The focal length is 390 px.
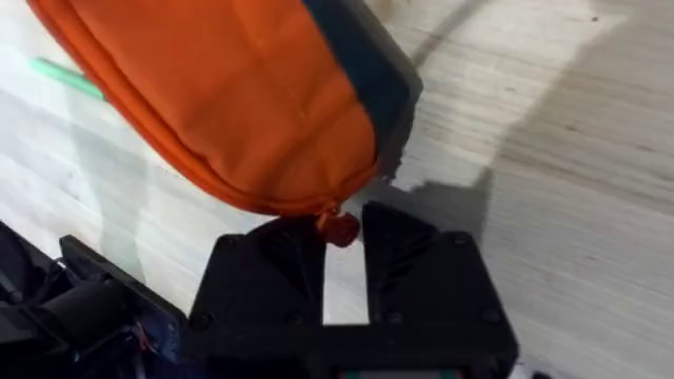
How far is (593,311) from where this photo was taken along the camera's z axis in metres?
0.173

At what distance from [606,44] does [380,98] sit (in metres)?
0.084

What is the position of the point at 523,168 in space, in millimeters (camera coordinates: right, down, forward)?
(79, -7, 168)

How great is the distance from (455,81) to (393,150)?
0.046m

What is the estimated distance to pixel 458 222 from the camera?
0.192 metres

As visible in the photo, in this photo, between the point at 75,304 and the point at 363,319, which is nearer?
the point at 363,319

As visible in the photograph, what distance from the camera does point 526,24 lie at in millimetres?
149

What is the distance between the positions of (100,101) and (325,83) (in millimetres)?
258

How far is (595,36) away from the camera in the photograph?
0.140m

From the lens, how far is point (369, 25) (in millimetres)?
177

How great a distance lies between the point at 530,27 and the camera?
0.149 metres

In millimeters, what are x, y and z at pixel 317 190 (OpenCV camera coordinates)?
(-11, 3, 176)

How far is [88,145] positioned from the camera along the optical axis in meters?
0.353

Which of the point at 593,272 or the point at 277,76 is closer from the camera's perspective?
the point at 277,76

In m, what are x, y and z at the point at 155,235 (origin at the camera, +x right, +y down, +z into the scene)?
(-0.167, 0.046, 0.346)

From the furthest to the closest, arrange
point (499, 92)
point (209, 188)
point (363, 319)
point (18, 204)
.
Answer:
point (18, 204), point (363, 319), point (499, 92), point (209, 188)

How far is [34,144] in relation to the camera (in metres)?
0.410

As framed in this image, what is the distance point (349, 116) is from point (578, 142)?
9.2 cm

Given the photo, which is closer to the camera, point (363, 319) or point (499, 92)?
point (499, 92)

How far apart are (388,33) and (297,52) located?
0.053 meters

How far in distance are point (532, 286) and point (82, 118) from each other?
0.374m

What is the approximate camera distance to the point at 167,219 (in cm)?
32.7

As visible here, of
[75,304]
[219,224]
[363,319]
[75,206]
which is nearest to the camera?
[363,319]
